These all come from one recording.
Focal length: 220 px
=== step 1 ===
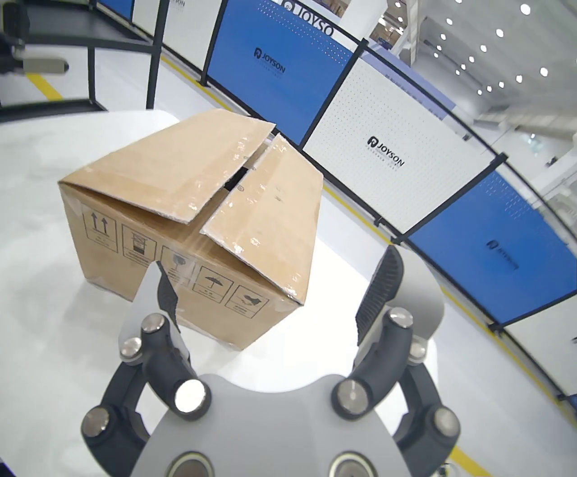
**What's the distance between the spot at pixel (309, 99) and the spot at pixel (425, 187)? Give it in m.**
Approx. 1.47m.

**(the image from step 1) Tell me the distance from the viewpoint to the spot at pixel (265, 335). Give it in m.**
Approx. 0.34m.

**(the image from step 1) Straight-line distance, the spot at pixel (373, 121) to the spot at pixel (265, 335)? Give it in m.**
Approx. 2.28m.

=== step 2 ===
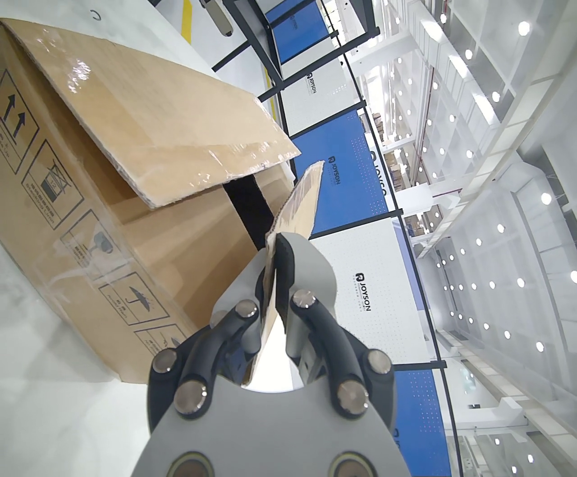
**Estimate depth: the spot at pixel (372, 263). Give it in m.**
Approx. 2.28m.

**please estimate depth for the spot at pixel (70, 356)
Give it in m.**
Approx. 0.20m.

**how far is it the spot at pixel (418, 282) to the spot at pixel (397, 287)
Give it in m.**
Approx. 0.19m.

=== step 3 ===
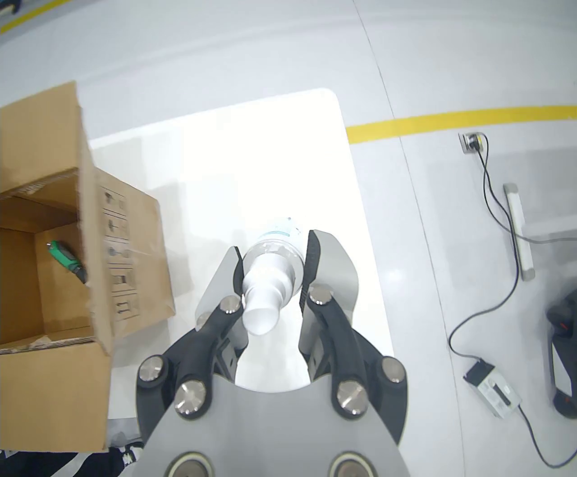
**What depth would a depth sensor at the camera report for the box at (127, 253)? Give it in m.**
Approx. 0.32m.

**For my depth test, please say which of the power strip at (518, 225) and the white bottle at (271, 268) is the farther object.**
The power strip.

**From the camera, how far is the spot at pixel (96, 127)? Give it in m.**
Approx. 1.17m.

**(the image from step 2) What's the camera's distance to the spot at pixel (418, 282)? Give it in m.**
Approx. 2.05m.

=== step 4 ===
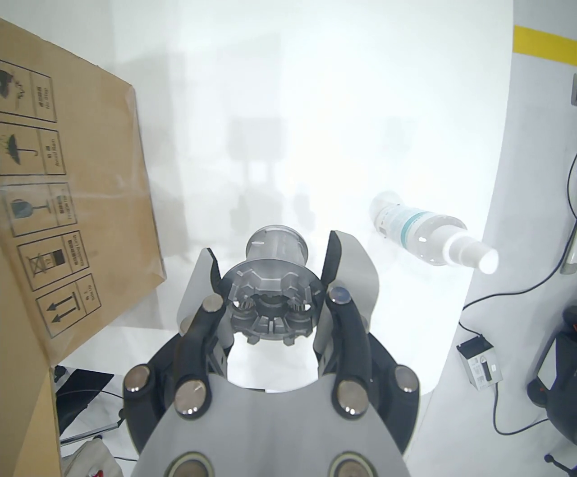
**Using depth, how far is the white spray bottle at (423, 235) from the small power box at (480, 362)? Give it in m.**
Approx. 1.15m.

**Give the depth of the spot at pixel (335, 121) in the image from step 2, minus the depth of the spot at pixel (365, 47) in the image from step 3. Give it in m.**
1.59m.

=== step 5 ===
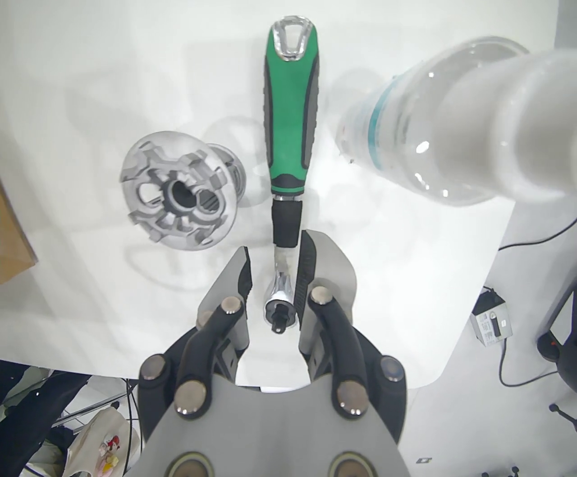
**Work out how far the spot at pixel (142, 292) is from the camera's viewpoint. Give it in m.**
Approx. 0.21m.

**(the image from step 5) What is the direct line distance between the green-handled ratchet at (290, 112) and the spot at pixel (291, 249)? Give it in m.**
Approx. 0.09m.

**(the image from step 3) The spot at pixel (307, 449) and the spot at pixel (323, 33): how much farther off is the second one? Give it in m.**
Approx. 1.17m.

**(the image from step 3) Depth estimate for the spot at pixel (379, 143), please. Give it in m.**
Approx. 1.11m.

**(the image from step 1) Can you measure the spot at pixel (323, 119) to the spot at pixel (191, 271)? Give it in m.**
Approx. 2.43m.

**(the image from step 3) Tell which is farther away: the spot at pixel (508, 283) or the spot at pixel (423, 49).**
The spot at pixel (423, 49).

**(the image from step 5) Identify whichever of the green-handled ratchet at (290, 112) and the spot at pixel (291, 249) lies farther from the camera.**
The spot at pixel (291, 249).

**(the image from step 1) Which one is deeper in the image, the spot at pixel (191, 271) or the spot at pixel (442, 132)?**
The spot at pixel (442, 132).

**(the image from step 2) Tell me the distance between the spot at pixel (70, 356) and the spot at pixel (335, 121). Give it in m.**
Approx. 3.18m.

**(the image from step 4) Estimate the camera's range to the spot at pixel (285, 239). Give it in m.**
Approx. 0.13m.

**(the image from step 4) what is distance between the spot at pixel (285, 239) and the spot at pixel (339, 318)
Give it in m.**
Approx. 0.06m.

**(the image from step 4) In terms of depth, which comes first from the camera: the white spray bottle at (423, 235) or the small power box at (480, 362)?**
The white spray bottle.

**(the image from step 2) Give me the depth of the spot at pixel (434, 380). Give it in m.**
Approx. 1.81m.

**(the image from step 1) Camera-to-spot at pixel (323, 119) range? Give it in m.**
Approx. 2.23m.

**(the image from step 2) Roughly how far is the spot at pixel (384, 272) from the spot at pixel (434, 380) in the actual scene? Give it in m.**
Approx. 1.01m.

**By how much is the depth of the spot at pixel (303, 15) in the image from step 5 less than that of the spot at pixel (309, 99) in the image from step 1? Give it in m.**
2.10m.

